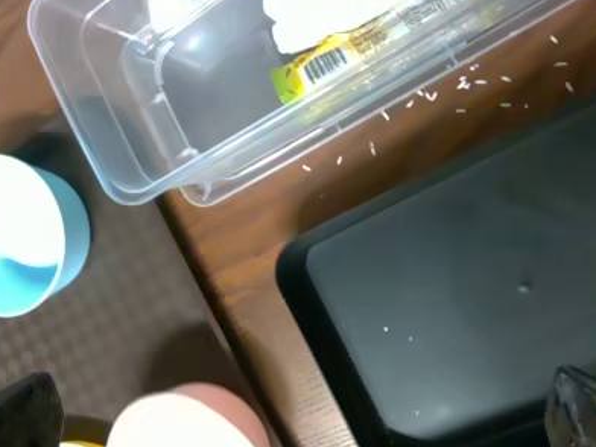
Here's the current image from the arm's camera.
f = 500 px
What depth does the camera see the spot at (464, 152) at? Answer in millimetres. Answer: That's 316 millimetres.
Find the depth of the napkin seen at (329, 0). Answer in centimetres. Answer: The depth is 29.7 centimetres.
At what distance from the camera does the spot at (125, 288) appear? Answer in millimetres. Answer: Close to 388 millimetres.
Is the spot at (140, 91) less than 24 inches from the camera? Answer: yes
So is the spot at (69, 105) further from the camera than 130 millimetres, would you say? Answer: yes
